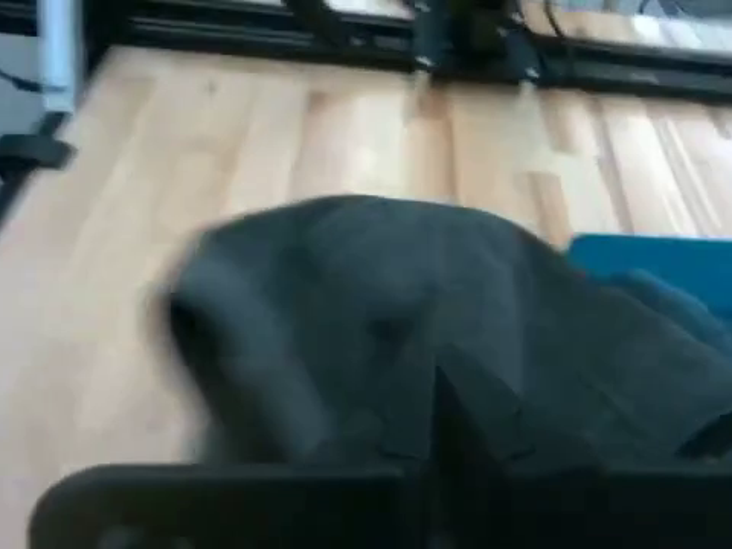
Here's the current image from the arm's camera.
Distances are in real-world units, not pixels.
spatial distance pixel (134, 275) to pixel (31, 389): 4 inches
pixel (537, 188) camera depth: 17 inches
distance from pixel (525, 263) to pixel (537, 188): 10 inches
